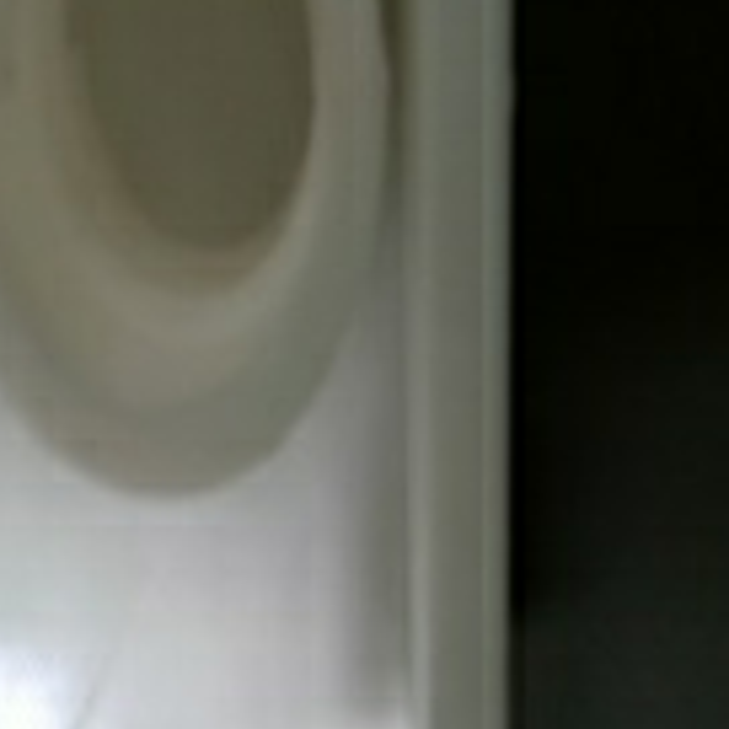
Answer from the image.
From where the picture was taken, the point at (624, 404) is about 4 in away.
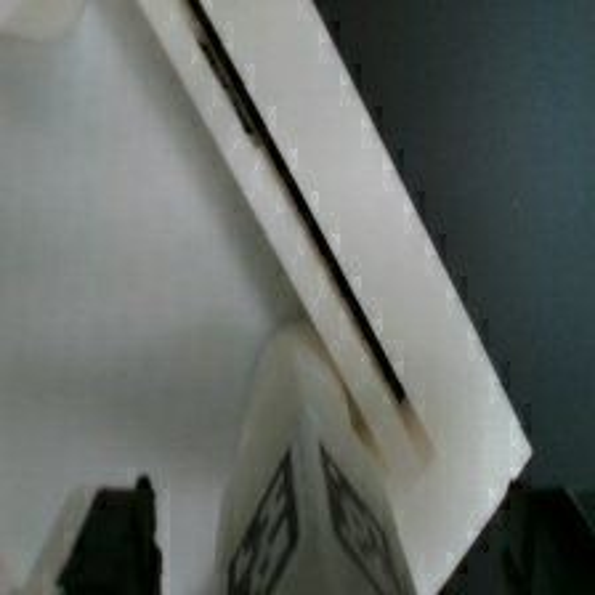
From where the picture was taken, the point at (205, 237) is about 5 in away.
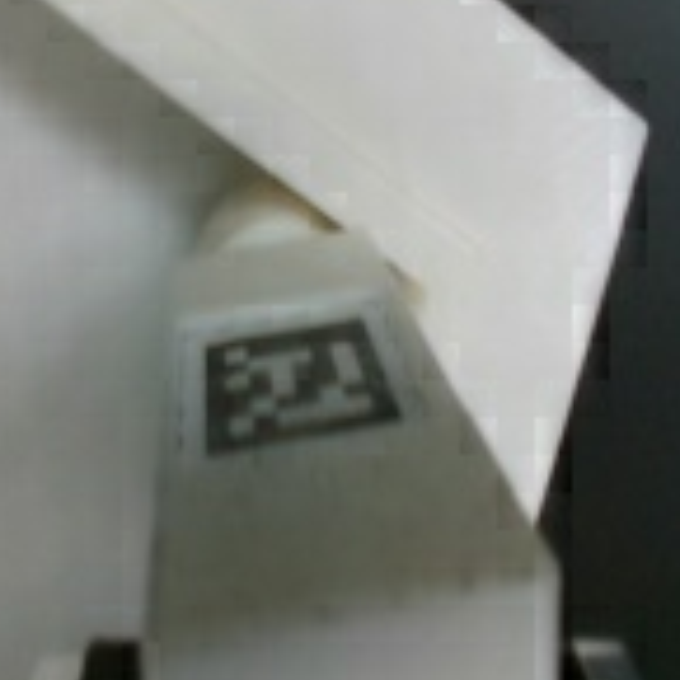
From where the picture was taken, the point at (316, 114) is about 4 in away.
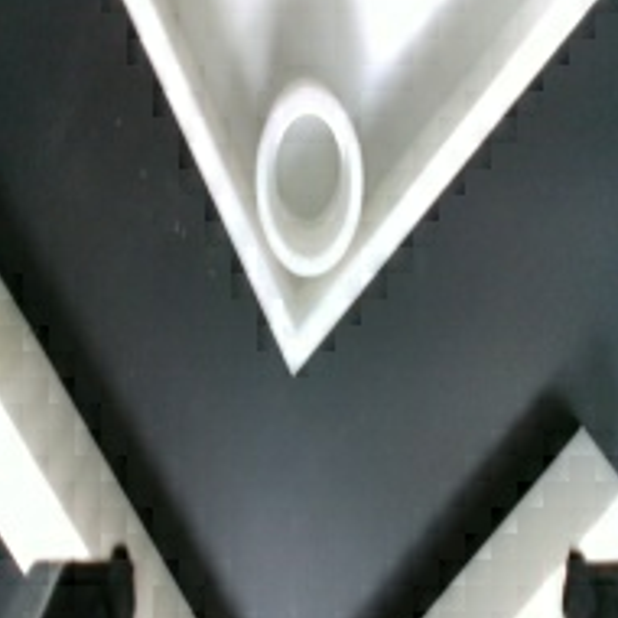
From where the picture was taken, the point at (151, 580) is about 8 in away.
